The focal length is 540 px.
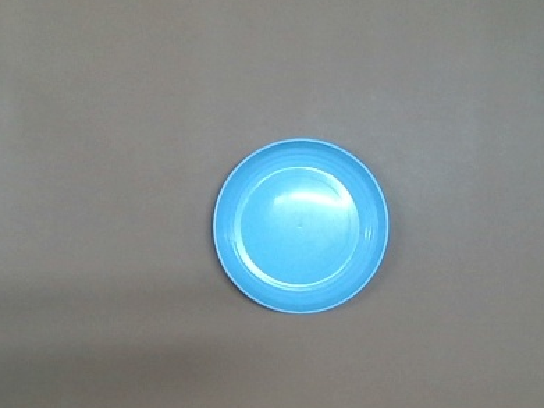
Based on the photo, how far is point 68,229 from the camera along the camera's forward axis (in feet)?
2.062

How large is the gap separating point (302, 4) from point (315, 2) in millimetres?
15

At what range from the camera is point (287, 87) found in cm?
63.6

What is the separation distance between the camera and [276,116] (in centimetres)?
63.5

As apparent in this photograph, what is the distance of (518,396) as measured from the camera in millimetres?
629

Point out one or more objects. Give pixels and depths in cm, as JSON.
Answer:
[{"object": "blue plate", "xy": [302, 224], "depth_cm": 62.8}]

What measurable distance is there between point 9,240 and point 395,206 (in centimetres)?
45.9

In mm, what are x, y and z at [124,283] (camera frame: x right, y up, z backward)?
(-175, -94, -628)

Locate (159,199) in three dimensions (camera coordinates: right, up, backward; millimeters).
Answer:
(-132, 4, -631)

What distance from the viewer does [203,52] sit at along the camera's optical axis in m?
0.636

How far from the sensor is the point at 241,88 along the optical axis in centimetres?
63.5

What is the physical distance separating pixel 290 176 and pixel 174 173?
135 millimetres

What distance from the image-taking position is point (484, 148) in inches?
25.03

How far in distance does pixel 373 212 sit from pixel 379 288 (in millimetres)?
91

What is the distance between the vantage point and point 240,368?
0.628 m
